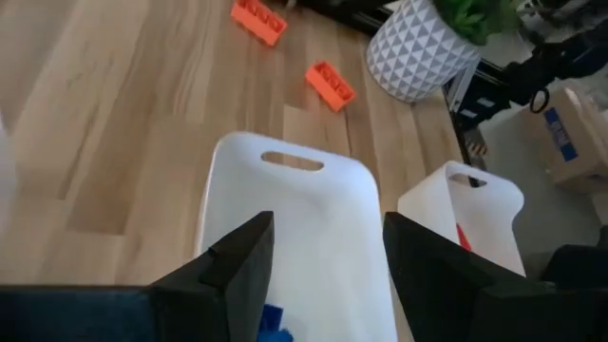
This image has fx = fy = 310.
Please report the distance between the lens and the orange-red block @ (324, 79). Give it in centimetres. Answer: ~38.8 cm
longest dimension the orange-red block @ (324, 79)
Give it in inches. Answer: ~2.5 in
